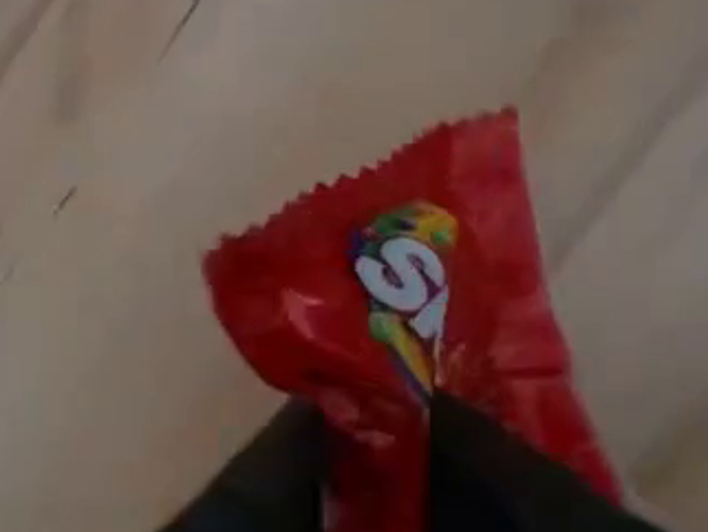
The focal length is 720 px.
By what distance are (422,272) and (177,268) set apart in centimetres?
5.8

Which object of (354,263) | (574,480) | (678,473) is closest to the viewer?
(574,480)

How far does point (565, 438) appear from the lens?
11.7 cm

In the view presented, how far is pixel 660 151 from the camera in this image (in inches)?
5.22

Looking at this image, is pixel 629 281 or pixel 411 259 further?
pixel 629 281

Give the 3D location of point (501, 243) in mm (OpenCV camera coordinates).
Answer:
(23, -3, 113)

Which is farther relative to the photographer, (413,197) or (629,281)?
(629,281)

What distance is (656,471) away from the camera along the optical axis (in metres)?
0.13

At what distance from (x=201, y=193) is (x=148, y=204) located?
11 millimetres

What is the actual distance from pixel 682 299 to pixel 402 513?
0.07m

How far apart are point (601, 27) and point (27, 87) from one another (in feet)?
0.37

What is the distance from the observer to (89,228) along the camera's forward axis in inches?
5.59

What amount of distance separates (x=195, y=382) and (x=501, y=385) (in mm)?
60

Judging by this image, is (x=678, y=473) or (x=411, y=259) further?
(x=678, y=473)

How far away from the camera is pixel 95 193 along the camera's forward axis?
0.468 ft

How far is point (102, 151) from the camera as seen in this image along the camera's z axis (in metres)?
0.14

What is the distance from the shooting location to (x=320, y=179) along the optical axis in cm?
13.8

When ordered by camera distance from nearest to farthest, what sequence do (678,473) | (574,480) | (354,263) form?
(574,480)
(354,263)
(678,473)

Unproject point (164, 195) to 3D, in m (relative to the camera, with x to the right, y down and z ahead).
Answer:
(-0.038, -0.014, 0.141)

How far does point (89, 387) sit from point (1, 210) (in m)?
0.04

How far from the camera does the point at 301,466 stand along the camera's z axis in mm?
78

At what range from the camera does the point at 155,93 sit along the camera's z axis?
143mm

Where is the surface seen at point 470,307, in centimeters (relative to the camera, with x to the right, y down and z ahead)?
(1.7, 0.6, 10.8)
